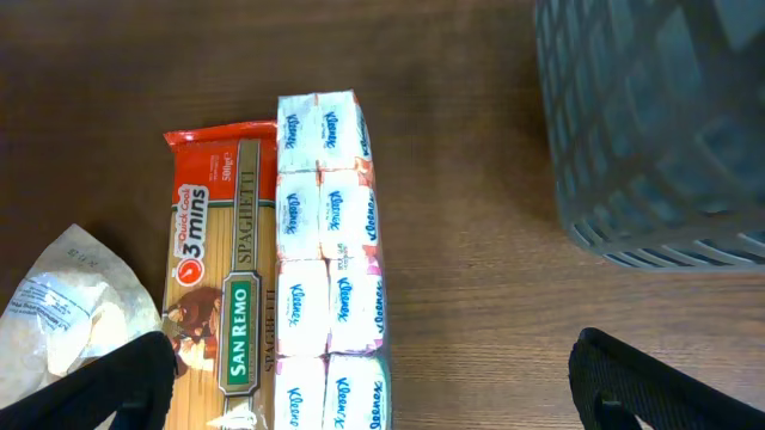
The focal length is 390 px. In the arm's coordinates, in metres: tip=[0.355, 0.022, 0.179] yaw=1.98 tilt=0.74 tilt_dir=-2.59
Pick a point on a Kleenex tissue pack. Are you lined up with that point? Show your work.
Kleenex tissue pack: at (329, 275)
Going straight down, the gripper lands at: (416, 335)
Gap right in the image ≈ -0.046 m
Gap up in the image ≈ 0.034 m
Image right, in the arm's axes = (cos(yaw), sin(yaw)) = (cos(1.98), sin(1.98)) = (-0.398, 0.917)
Image up, in the arm's axes = (-sin(yaw), cos(yaw)) = (-0.917, -0.398)
Move = gap right × image right + gap up × image up = -0.046 × (-0.398, 0.917) + 0.034 × (-0.917, -0.398) = (-0.013, -0.056) m
New position = tip + move = (0.355, 0.022) + (-0.013, -0.056) = (0.342, -0.034) m
Distance to move = √((-0.013)² + (-0.056)²) = 0.057 m
Lined up (within 0.02 m)? 0.057 ≥ 0.02, so no
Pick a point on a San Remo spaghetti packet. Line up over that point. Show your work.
San Remo spaghetti packet: at (221, 312)
Going straight down, the gripper lands at: (416, 335)
Gap right in the image ≈ -0.128 m
Gap up in the image ≈ 0.014 m
Image right, in the arm's axes = (cos(yaw), sin(yaw)) = (cos(1.98), sin(1.98)) = (-0.398, 0.917)
Image up, in the arm's axes = (-sin(yaw), cos(yaw)) = (-0.917, -0.398)
Move = gap right × image right + gap up × image up = -0.128 × (-0.398, 0.917) + 0.014 × (-0.917, -0.398) = (0.038, -0.123) m
New position = tip + move = (0.355, 0.022) + (0.038, -0.123) = (0.393, -0.101) m
Distance to move = √(0.038² + (-0.123)²) = 0.129 m
Lined up already (within 0.02 m)? 0.129 ≥ 0.02, so no
